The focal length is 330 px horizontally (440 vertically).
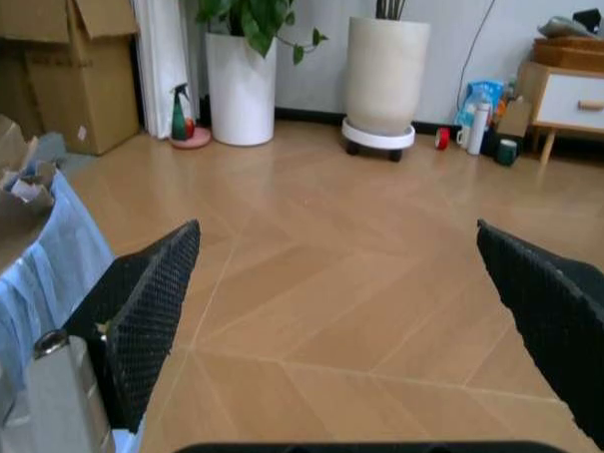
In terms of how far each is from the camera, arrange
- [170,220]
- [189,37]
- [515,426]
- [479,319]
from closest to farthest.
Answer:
[515,426], [479,319], [170,220], [189,37]

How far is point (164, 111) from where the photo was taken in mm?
1720

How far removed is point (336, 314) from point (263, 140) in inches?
44.40

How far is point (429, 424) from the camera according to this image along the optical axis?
0.642 metres

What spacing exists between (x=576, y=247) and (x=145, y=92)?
202.1 centimetres

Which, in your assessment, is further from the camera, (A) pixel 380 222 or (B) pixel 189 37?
(B) pixel 189 37

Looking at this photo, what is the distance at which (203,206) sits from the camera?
4.084 feet

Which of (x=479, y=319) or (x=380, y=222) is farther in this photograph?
(x=380, y=222)

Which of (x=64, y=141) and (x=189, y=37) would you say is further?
(x=189, y=37)

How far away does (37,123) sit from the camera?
58.09 inches

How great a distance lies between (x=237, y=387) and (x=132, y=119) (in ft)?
4.909

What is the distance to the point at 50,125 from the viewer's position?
147.8 cm

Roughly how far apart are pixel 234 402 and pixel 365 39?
4.450 feet

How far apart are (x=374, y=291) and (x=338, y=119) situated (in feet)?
4.635

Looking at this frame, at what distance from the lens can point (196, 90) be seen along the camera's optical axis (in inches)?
77.02

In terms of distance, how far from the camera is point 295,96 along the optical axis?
2166 mm

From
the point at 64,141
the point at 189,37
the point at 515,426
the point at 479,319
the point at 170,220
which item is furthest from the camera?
the point at 189,37

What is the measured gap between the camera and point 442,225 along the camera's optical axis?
1.236 m

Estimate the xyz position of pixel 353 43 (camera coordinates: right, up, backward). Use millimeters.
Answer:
(258, 683, -1600)

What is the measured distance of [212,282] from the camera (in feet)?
3.011

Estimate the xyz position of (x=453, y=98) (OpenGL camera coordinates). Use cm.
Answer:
(97.3, 61.6, -205.2)

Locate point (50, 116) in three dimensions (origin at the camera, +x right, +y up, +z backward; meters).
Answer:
(-1.149, 0.378, -1.464)

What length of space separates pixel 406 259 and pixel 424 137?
1229mm
